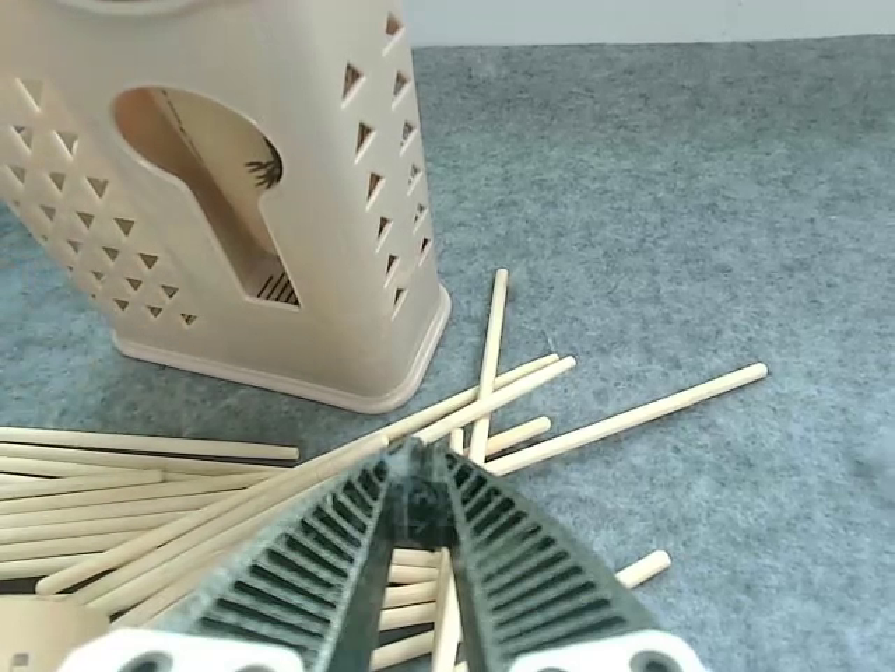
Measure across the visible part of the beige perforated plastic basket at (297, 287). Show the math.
Real size ≈ 13.9 cm
Edges: (11, 206), (428, 206)
Apparent size = 428 - 11 = 417 px
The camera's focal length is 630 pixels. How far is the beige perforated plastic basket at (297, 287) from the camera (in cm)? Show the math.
Distance = focal length × real size / apparent size = 630 × 13.9 / 417 = 21.0 cm
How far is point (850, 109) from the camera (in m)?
0.347
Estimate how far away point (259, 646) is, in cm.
7.3
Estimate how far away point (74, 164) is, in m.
0.183
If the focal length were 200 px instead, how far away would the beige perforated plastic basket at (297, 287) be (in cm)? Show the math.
Distance = focal length × real size / apparent size = 200 × 13.9 / 417 = 6.7 cm
